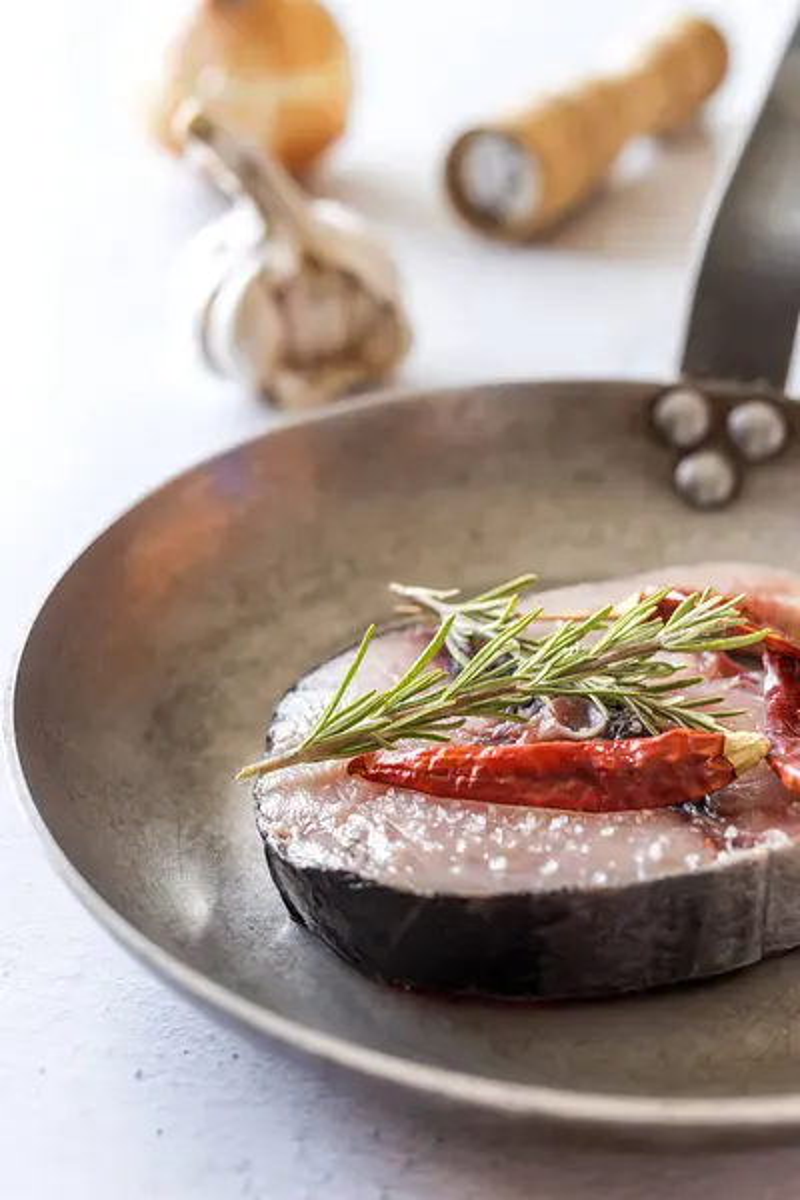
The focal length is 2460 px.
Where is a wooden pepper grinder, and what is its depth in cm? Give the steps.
Location: (581, 135)
Edge pixels: (459, 211), (725, 41)
Size in the image = sqrt((725 - 459)**2 + (211 - 41)**2) = 316 px
True size ~ 9.9 cm
Depth = focal length * true size / size in the image = 2460 * 9.9 / 316 = 77.1 cm
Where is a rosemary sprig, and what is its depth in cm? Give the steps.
Location: (531, 673)
Edge pixels: (239, 777), (763, 633)
Size in the image = sqrt((763 - 239)**2 + (777 - 633)**2) = 543 px
True size ~ 10.6 cm
Depth = focal length * true size / size in the image = 2460 * 10.6 / 543 = 48.0 cm
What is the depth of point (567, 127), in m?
0.758
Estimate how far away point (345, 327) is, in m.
0.675
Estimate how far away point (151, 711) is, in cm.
52.8
